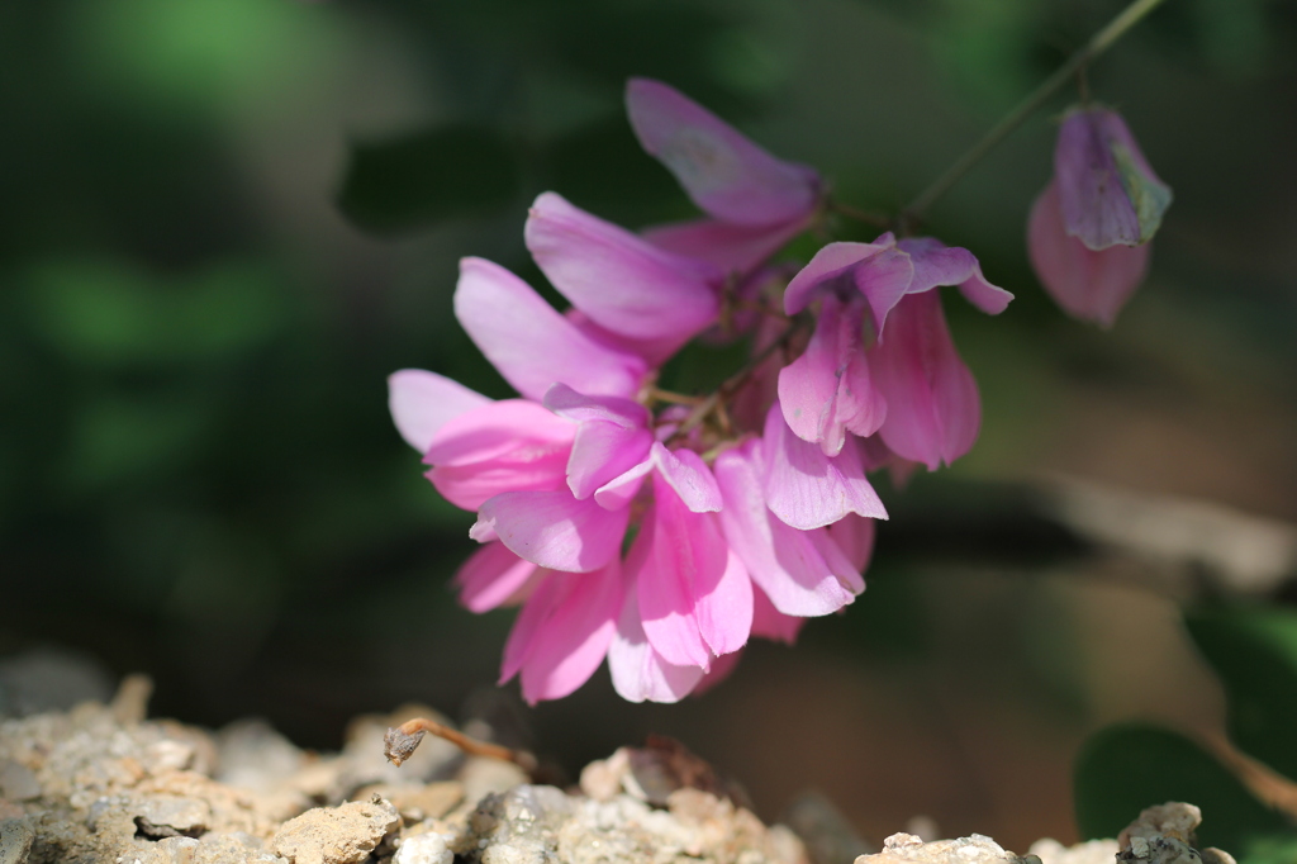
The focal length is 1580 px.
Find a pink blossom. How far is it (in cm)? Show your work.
Location: (885, 354)
Endpoints: (883, 441), (892, 236)
Size in pixels = sqrt((892 - 883)**2 + (441 - 236)**2) = 205 px
Real size ~ 1.3 cm
Distance = focal length * real size / size in pixels = 1580 * 1.3 / 205 = 10.0 cm
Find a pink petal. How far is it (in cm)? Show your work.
Location: (717, 160)
Endpoints: (627, 98), (803, 214)
Size in pixels = sqrt((803 - 627)**2 + (214 - 98)**2) = 211 px
Real size ~ 1.5 cm
Distance = focal length * real size / size in pixels = 1580 * 1.5 / 211 = 11.2 cm
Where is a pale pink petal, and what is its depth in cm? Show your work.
Location: (620, 273)
Endpoints: (527, 226), (713, 322)
Size in pixels = sqrt((713 - 527)**2 + (322 - 226)**2) = 209 px
Real size ~ 1.4 cm
Distance = focal length * real size / size in pixels = 1580 * 1.4 / 209 = 10.6 cm
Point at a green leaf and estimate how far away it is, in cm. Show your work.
Location: (1164, 778)
Endpoints: (1078, 763), (1288, 825)
Size in pixels = sqrt((1288 - 1078)**2 + (825 - 763)**2) = 219 px
Real size ~ 1.6 cm
Distance = focal length * real size / size in pixels = 1580 * 1.6 / 219 = 11.5 cm
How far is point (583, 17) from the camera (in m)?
0.15
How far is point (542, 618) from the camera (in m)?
0.10
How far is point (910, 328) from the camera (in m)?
0.10
